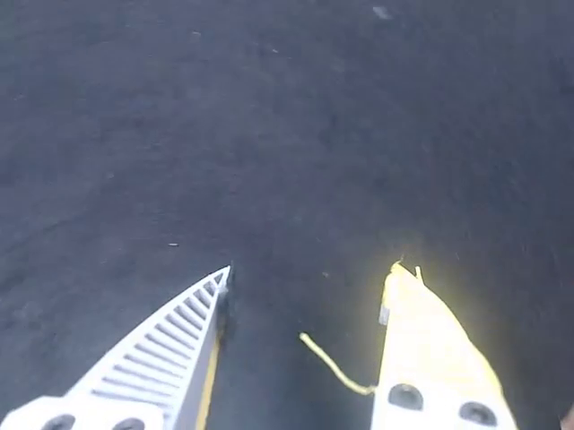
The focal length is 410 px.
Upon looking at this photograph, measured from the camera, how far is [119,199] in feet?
0.64

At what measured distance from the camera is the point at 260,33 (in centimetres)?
23.8

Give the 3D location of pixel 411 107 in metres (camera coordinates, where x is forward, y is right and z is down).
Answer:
(0.227, 0.074, -0.057)

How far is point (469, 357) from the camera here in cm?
8.7

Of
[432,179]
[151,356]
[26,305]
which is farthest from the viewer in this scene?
[432,179]

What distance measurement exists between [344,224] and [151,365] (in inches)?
5.09

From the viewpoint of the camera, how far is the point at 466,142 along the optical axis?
0.726 feet

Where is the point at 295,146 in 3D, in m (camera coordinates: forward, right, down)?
(0.213, 0.010, -0.033)

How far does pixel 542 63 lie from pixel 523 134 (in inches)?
2.20

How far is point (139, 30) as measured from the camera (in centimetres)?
23.3

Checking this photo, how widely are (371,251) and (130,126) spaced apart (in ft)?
0.45

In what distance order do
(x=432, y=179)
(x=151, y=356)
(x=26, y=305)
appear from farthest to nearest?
(x=432, y=179)
(x=26, y=305)
(x=151, y=356)

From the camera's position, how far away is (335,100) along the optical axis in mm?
225

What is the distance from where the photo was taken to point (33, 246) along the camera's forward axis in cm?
18.4

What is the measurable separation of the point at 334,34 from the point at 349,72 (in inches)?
1.09

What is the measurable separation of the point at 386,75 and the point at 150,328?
0.20 metres

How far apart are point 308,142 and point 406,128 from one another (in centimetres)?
5.5

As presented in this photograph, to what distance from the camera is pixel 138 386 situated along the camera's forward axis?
0.08 m

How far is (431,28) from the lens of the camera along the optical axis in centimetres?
24.9

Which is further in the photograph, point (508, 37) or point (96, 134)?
point (508, 37)

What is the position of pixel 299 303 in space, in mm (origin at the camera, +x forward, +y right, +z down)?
(184, 10, 42)

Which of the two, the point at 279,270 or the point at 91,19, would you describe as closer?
the point at 279,270

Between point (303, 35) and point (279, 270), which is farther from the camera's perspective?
point (303, 35)
